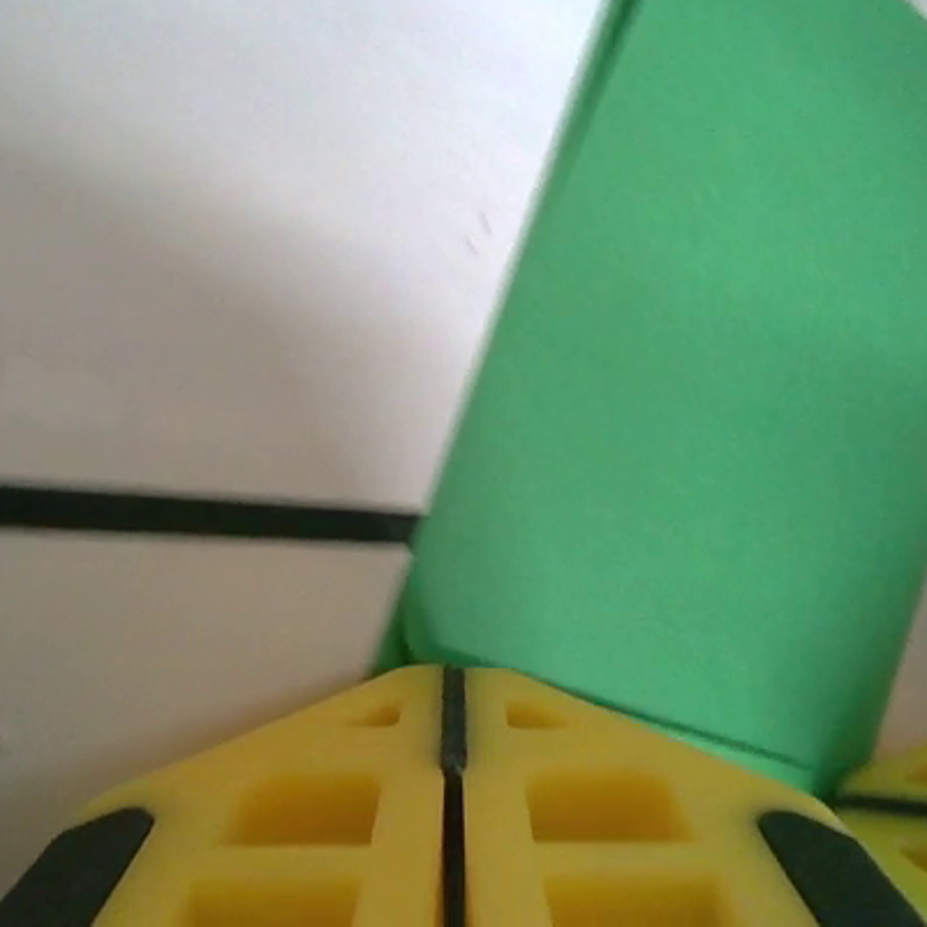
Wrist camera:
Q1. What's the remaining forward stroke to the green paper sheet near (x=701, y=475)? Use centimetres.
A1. 3.1cm.

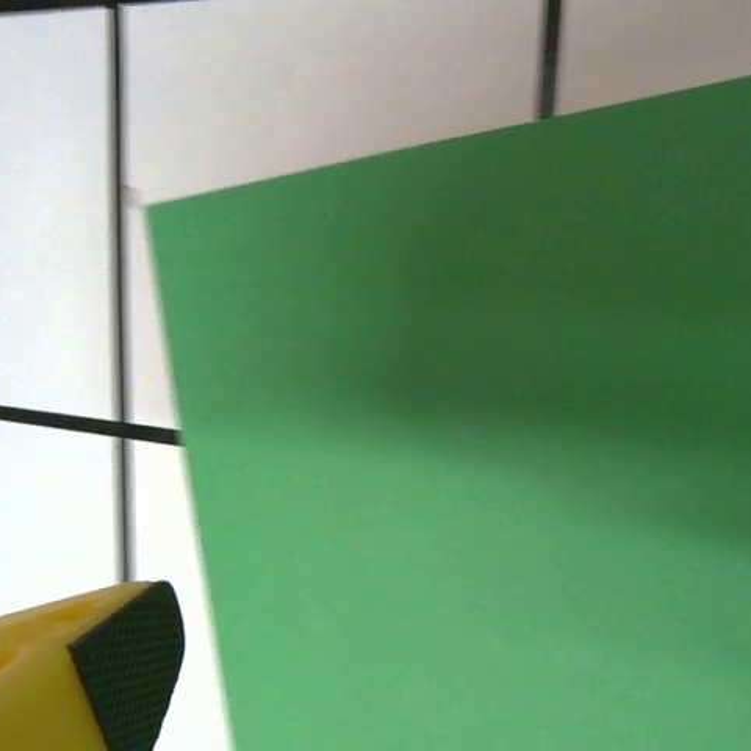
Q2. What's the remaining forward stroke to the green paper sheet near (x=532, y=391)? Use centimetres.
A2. 4.1cm.

